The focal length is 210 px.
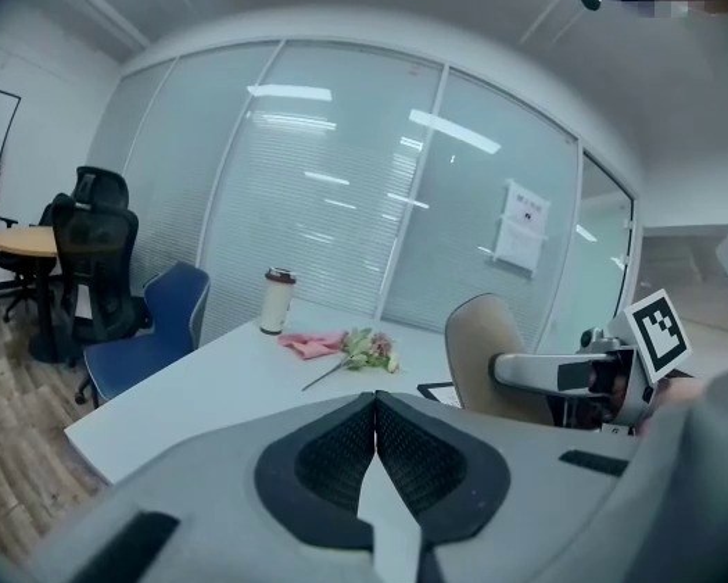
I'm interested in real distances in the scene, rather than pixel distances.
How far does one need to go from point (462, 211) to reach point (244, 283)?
1.255 metres

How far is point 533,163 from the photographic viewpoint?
0.972 m

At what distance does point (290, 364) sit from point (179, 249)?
1227mm

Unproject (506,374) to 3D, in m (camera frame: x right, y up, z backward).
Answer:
(0.109, -0.064, -0.137)

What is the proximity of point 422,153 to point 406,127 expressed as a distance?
0.179 m

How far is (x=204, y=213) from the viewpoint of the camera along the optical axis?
3.346ft

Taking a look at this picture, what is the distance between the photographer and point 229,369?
1.209 ft

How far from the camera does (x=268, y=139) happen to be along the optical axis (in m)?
0.963

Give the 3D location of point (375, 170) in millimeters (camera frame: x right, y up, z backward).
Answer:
(57, 630, -992)

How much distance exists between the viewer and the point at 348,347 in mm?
574

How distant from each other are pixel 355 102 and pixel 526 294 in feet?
4.953

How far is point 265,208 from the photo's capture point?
1.018 m

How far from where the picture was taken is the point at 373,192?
1.009 metres

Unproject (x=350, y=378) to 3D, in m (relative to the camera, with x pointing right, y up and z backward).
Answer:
(-0.033, -0.210, -0.484)

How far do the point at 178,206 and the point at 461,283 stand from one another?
5.832ft

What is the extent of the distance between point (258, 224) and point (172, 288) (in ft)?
1.753

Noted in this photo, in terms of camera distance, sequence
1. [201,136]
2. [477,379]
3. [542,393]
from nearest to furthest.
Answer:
[542,393], [477,379], [201,136]

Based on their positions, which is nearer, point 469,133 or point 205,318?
point 469,133

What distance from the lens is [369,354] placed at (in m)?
0.566

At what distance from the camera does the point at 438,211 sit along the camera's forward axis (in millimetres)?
1026

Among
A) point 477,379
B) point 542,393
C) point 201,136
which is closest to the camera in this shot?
point 542,393

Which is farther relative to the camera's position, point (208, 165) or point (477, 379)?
point (208, 165)

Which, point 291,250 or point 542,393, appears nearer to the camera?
point 542,393
